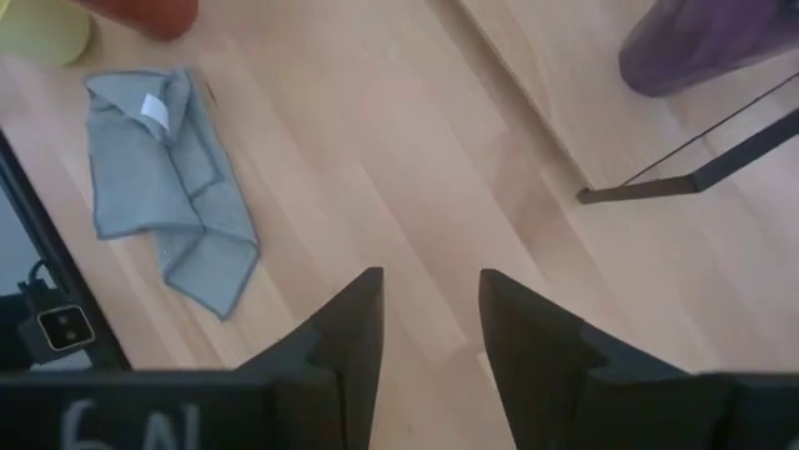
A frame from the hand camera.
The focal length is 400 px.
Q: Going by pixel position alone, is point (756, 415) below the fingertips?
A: Yes
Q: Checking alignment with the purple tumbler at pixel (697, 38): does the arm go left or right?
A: Right
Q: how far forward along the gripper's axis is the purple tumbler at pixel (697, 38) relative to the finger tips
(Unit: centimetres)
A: 16.3cm
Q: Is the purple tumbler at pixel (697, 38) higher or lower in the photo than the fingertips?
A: Higher
